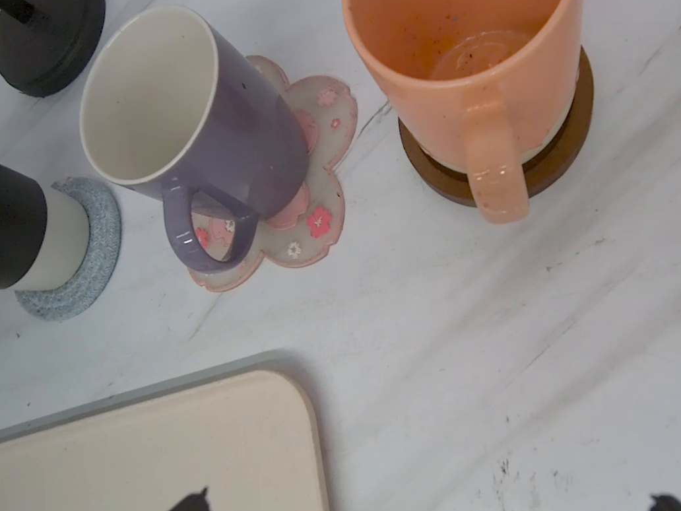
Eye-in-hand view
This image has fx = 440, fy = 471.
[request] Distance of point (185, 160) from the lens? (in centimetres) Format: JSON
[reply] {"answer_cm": 22}
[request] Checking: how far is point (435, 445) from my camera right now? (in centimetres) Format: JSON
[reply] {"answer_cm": 23}
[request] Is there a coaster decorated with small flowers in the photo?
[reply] Yes, there is.
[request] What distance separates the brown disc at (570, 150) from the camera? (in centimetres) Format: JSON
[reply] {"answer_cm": 21}
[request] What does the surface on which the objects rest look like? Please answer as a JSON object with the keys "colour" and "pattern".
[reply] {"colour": "white", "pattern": "grey marble-like veining"}
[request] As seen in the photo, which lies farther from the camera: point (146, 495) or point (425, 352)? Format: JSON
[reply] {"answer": "point (146, 495)"}
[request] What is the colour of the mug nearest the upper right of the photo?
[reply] Orange (peach)
